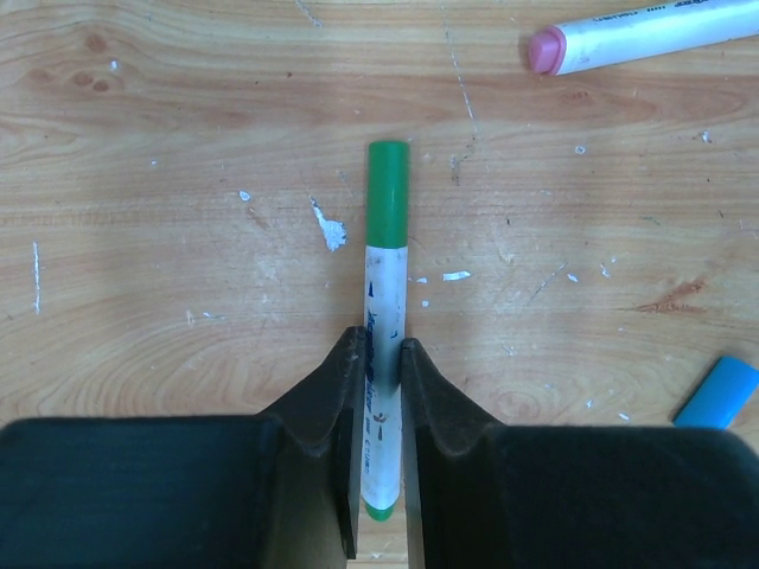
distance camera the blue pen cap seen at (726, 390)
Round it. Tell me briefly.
The camera is 15 centimetres from the blue pen cap seen at (726, 390).
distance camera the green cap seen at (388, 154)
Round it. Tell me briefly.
The camera is 13 centimetres from the green cap seen at (388, 154).
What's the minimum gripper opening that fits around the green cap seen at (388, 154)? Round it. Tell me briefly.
1 centimetre or so.
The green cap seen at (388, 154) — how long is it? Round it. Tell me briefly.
I'd guess 3 centimetres.
